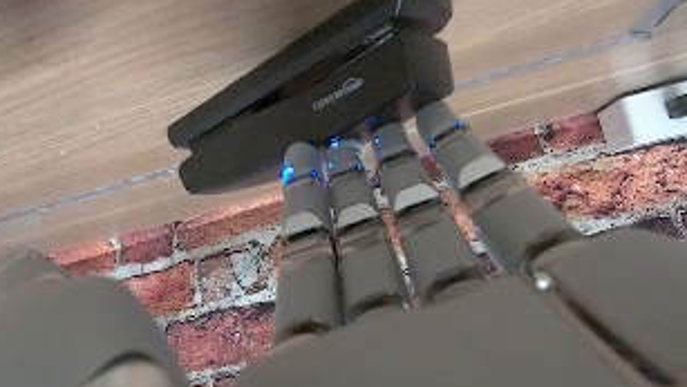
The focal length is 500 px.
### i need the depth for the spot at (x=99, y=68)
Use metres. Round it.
About 0.17 m.

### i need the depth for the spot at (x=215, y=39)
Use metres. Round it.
About 0.17 m.

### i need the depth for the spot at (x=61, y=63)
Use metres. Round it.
About 0.16 m.

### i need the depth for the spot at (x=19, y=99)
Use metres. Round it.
About 0.17 m.

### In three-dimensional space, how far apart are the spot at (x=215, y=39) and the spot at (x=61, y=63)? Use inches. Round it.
Just about 2 in.

